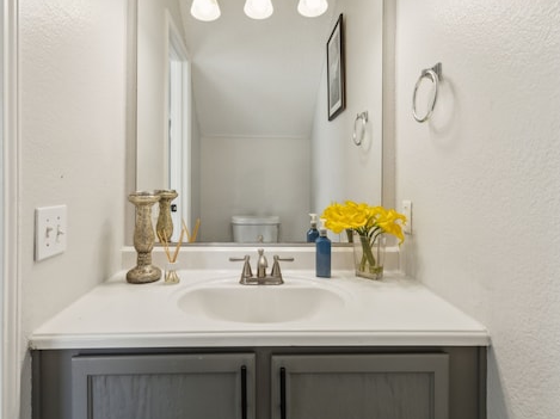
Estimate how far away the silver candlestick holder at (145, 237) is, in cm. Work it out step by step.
Edges: (144, 191), (143, 283)
Real span ~ 29.2 cm
Apparent span = sqrt((144 - 143)**2 + (283 - 191)**2) = 92 px
Focal length ~ 370 px
Distance from the camera = focal length * real span / apparent span = 370 * 29.2 / 92 = 117.4 cm
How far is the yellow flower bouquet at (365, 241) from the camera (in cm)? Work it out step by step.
Edges: (321, 221), (406, 221)
Real span ~ 27.8 cm
Apparent span = 406 - 321 = 85 px
Distance from the camera = focal length * real span / apparent span = 370 * 27.8 / 85 = 121.0 cm
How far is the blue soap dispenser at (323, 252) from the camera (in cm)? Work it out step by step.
Edges: (323, 226), (323, 278)
Real span ~ 17.4 cm
Apparent span = 278 - 226 = 52 px
Distance from the camera = focal length * real span / apparent span = 370 * 17.4 / 52 = 123.8 cm
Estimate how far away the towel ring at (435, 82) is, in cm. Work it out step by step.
Edges: (436, 63), (421, 123)
Real span ~ 17.6 cm
Apparent span = sqrt((436 - 421)**2 + (123 - 63)**2) = 62 px
Distance from the camera = focal length * real span / apparent span = 370 * 17.6 / 62 = 105.0 cm
